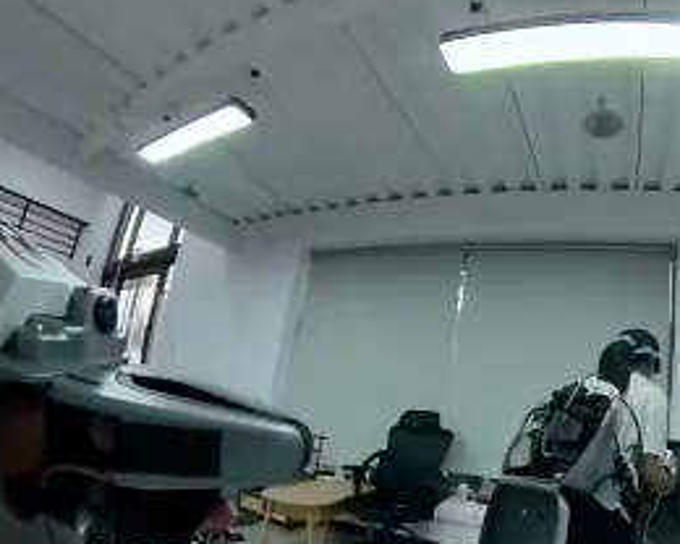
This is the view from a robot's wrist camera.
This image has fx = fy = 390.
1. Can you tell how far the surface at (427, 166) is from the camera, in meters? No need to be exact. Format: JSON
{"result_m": 3.3}
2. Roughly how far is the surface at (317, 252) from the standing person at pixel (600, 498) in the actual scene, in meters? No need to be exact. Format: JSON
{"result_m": 4.1}
